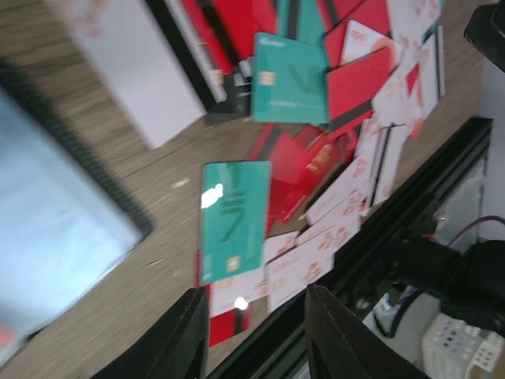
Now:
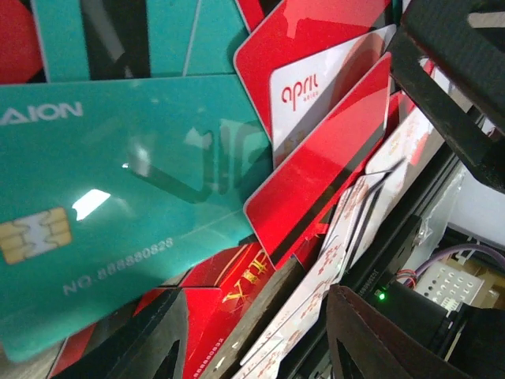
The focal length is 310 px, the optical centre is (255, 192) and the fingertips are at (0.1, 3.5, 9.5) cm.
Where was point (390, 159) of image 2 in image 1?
[394, 114]
